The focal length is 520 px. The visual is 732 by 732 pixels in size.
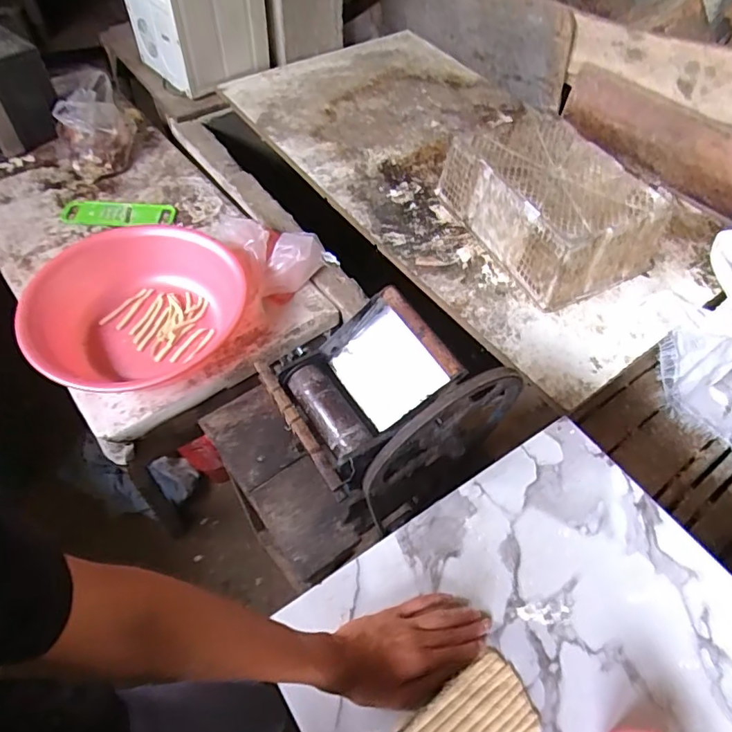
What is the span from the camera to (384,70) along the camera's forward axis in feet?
5.654

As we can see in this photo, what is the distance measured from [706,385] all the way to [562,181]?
584mm

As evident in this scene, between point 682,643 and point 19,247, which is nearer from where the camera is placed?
point 682,643

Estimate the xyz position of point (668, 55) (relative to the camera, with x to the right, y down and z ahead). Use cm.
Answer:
(77.1, -79.3, 132.3)

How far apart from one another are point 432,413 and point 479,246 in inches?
29.70

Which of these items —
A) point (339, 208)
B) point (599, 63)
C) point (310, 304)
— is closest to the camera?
point (310, 304)

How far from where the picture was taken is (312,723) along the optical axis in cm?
51.6

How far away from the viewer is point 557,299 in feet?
3.749

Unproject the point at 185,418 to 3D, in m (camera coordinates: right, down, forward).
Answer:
(-0.360, 0.105, 1.031)

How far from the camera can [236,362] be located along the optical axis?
1.037 metres

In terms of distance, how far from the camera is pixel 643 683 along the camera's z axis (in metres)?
0.544

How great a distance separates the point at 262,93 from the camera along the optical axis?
1588 millimetres

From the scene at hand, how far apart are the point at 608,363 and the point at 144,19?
4.923 ft

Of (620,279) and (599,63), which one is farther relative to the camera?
(599,63)

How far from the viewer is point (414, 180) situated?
137.1 centimetres

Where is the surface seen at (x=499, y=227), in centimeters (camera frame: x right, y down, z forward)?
(30.8, -31.9, 119.0)

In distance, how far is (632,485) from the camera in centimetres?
68.1

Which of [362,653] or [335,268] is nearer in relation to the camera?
[362,653]

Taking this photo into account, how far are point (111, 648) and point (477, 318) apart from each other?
92.1cm

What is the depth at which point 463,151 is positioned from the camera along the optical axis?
1.216 metres

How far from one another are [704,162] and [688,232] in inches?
7.72

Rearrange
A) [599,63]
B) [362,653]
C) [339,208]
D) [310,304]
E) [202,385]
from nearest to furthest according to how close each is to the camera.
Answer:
1. [362,653]
2. [202,385]
3. [310,304]
4. [339,208]
5. [599,63]

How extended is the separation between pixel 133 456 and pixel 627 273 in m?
1.152
